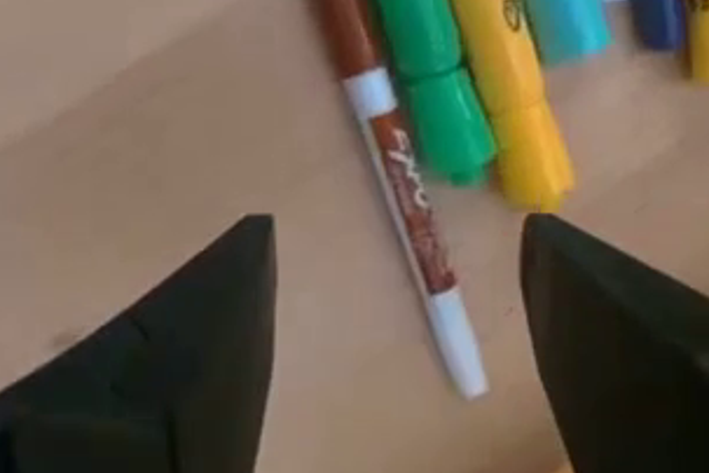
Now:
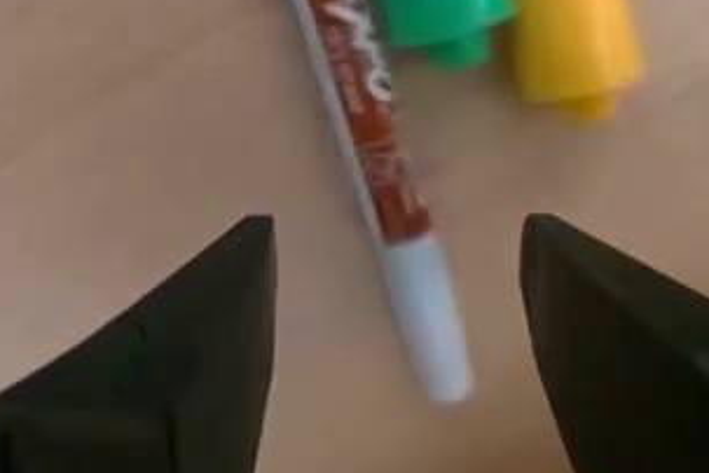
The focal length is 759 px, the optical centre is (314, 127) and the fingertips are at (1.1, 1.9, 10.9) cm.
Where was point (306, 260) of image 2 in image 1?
[377, 307]
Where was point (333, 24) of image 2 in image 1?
[393, 163]
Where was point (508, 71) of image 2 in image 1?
[499, 188]
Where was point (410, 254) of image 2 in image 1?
[443, 299]
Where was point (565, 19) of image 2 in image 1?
[527, 156]
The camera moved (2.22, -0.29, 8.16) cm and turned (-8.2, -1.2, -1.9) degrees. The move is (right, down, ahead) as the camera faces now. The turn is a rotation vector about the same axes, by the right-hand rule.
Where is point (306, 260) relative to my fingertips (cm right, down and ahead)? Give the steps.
Match in image 1: (377, 307)
Lens distortion: small
Corrected for the turn = (377, 307) rotated by (8.2, 1.2, 1.9) degrees = (387, 198)
Shift in x = 387 - 306 = 81 px
Pixels from centre = 387 - 314 = 73 px
Depth = (focal length * move right - pixels from centre * move ahead) / shift = (759 * 2.22 - 73 * 8.16) / 81 = (1684.98 - 595.68) / 81 = 1089.3 / 81 = 13.4 cm
Right of the camera = (x - centre x) * depth / focal length = (306 - 314) * 13.4 / 759 = -0.1 cm
Down from the camera = (y - centre y) * depth / focal length = (260 - 127) * 13.4 / 759 = 2.3 cm
Offset = (right, down, depth) - fingertips = (-0.1, 2.3, 13.4) - (1.1, 1.9, 10.9) = (-1.2, 0.4, 2.5) cm
Between the fingers? no
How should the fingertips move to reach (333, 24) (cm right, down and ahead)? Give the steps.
Match in image 1: (393, 163)
Lens distortion: small
Corrected for the turn = (393, 163) rotated by (8.2, 1.2, 1.9) degrees = (410, 57)
Shift in x = 410 - 333 = 77 px
Pixels from centre = 410 - 314 = 96 px
Depth = (focal length * move right - pixels from centre * move ahead) / shift = (759 * 2.22 - 96 * 8.16) / 77 = (1684.98 - 783.36) / 77 = 901.62 / 77 = 11.7 cm
Right of the camera = (x - centre x) * depth / focal length = (333 - 314) * 11.7 / 759 = 0.3 cm
Down from the camera = (y - centre y) * depth / focal length = (24 - 127) * 11.7 / 759 = -1.6 cm
Offset = (right, down, depth) - fingertips = (0.3, -1.6, 11.7) - (1.1, 1.9, 10.9) = (-0.8, -3.5, 0.8) cm
Between the fingers? no
